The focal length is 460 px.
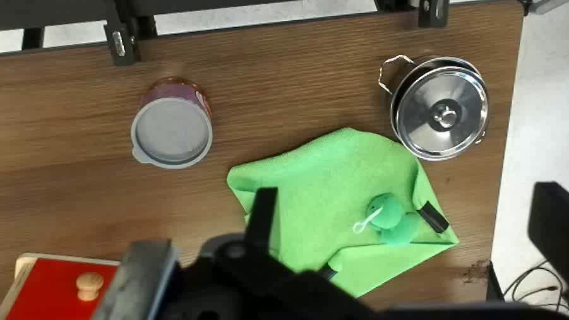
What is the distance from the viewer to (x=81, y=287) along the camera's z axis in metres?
0.469

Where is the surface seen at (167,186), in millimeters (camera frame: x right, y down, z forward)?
(-119, 27, 489)

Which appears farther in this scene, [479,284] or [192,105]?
[479,284]

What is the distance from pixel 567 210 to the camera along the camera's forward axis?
13.2 centimetres

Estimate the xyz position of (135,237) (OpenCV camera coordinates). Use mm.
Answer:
(-157, 82, 513)

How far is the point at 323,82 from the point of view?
0.457 metres

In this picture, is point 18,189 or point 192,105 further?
point 18,189

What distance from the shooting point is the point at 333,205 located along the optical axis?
521 millimetres

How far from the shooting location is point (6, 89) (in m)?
0.429

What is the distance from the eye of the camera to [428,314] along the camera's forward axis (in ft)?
0.305

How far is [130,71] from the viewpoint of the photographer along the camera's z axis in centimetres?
43.1

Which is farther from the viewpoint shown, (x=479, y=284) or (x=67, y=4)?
(x=479, y=284)

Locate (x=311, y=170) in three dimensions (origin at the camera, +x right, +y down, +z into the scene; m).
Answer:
(0.029, 0.011, 0.492)

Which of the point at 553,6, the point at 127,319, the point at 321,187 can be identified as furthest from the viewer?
the point at 553,6

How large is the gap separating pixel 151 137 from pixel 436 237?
1.138 feet

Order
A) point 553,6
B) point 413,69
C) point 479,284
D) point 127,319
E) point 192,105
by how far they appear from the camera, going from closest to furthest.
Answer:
point 127,319
point 192,105
point 413,69
point 479,284
point 553,6

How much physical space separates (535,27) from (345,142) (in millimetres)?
1052

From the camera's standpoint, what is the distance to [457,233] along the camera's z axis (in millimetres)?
559

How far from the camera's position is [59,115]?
1.458ft

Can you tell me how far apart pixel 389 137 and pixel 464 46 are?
121 mm

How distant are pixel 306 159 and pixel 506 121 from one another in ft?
0.749

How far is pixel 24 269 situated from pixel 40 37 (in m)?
0.234

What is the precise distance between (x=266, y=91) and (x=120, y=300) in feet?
1.208
